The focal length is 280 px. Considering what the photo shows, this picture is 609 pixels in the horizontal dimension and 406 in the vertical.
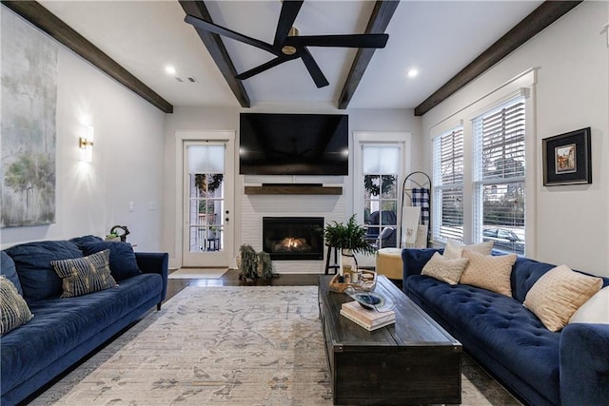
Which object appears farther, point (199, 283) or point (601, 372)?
point (199, 283)

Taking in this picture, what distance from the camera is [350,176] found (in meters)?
5.07

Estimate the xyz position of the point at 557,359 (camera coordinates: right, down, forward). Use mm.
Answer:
(1283, 797, 1415)

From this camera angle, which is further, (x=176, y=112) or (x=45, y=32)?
(x=176, y=112)

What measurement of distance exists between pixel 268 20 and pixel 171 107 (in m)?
3.11

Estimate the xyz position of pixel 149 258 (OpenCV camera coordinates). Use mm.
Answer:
(-1725, 616, 3109)

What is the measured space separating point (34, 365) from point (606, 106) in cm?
405

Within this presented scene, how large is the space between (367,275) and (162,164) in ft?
13.7

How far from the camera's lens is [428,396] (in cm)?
150

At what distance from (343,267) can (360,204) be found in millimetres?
2733

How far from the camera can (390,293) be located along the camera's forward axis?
7.75 ft

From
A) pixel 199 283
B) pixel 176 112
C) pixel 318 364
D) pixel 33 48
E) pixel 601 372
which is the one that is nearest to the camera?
pixel 601 372

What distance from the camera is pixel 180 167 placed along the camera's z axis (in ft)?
16.6

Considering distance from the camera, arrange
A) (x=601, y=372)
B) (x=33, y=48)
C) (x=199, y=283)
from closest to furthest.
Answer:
(x=601, y=372), (x=33, y=48), (x=199, y=283)

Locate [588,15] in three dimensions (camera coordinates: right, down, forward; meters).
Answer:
(2.18, -1.44, 2.14)

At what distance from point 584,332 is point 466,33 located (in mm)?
2847

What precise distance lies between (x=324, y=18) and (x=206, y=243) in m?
4.06

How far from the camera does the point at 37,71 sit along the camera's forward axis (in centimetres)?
253

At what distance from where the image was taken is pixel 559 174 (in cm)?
237

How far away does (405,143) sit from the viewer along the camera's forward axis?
5137 mm

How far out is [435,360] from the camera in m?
1.50

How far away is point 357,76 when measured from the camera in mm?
3584

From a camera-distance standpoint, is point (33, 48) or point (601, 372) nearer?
point (601, 372)
